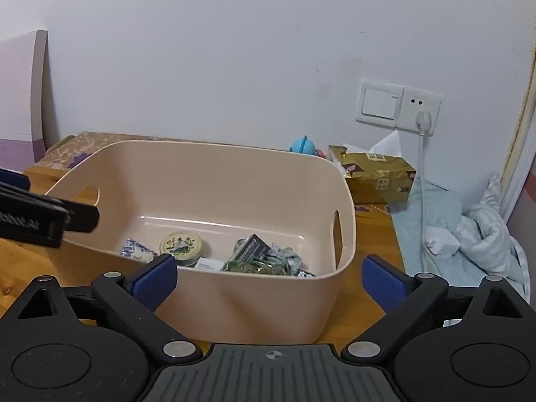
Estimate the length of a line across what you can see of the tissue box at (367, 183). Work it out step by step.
Actual size ≈ 8.4 cm
Endpoints: (364, 203), (373, 153)
Size in the image = √((373 - 364)² + (203 - 153)²) = 51 px
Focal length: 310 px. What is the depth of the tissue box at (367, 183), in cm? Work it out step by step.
Depth = focal length · actual size / size in the image = 310 · 8.4 / 51 = 51.1 cm
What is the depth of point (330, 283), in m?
0.205
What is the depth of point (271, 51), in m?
0.572
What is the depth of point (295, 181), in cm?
38.1
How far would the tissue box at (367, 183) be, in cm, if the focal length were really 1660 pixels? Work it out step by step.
Depth = focal length · actual size / size in the image = 1660 · 8.4 / 51 = 273.4 cm
